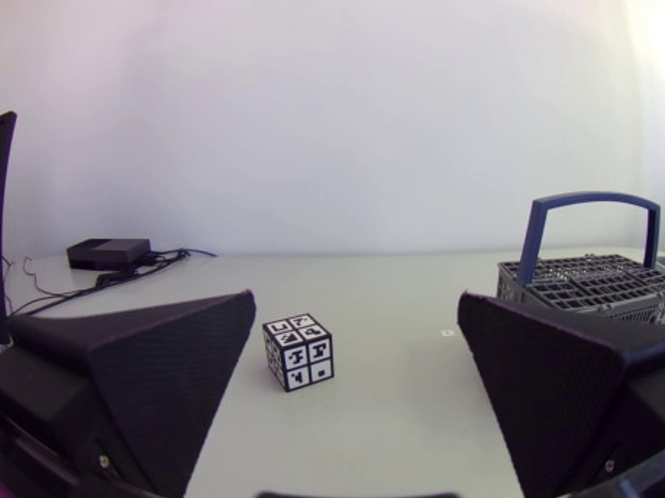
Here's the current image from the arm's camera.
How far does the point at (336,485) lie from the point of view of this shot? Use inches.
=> 8.6
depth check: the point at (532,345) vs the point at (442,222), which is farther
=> point at (442,222)
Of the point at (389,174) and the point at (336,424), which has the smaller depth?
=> point at (336,424)
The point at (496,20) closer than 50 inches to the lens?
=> yes
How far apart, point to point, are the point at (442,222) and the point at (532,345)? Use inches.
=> 30.4
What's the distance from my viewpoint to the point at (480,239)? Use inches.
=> 31.5
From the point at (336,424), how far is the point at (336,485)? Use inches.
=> 2.9
